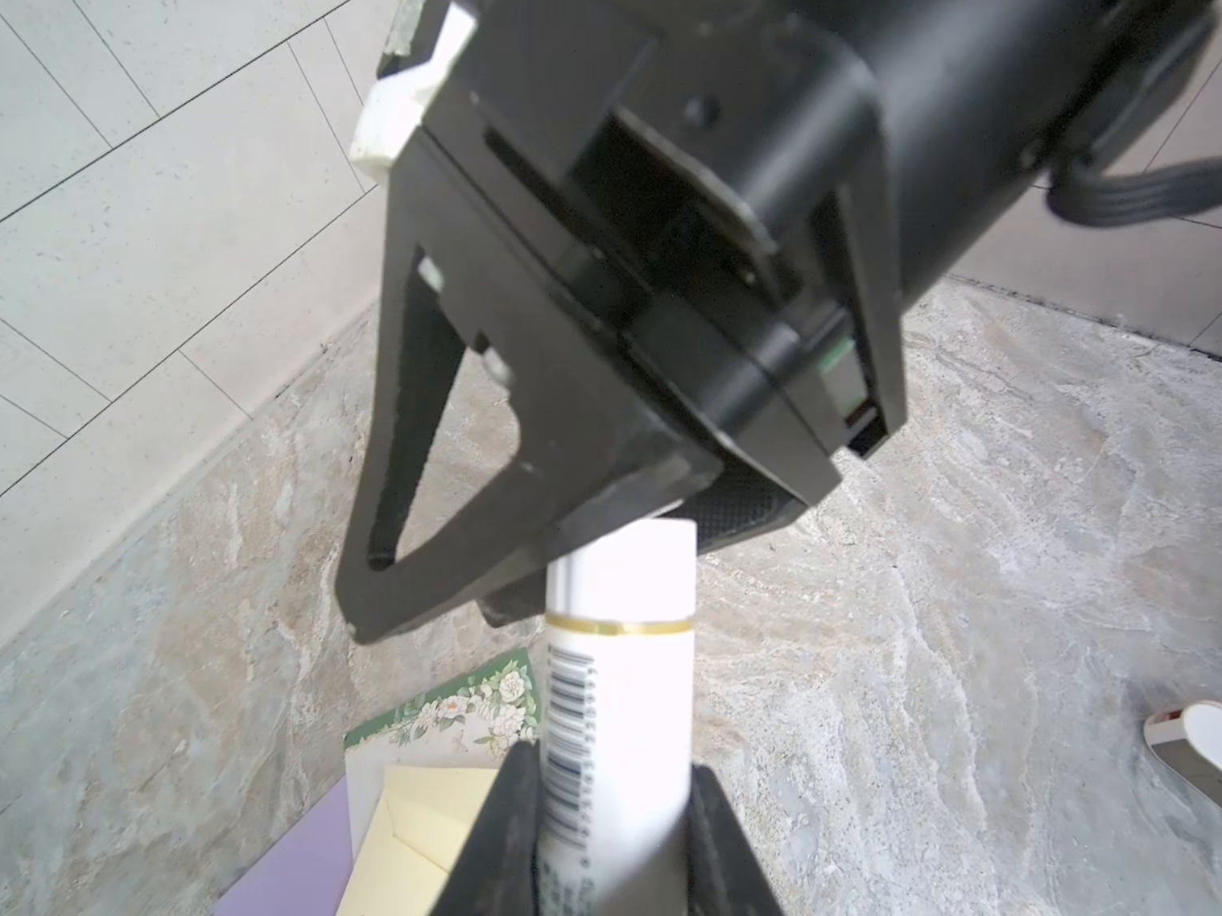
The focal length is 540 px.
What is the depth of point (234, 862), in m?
0.314
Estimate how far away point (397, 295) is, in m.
0.088
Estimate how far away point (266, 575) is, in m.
0.408
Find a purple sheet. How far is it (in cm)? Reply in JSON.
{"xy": [297, 880], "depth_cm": 30.3}
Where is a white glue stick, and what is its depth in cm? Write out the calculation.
Pixel: (625, 585)
Edges: (546, 715), (691, 719)
Span in the image = sqrt((691 - 546)**2 + (719 - 715)**2) = 145 px
Physical span ~ 2.2 cm
Depth = focal length * physical span / span in the image = 540 * 2.2 / 145 = 8.2 cm
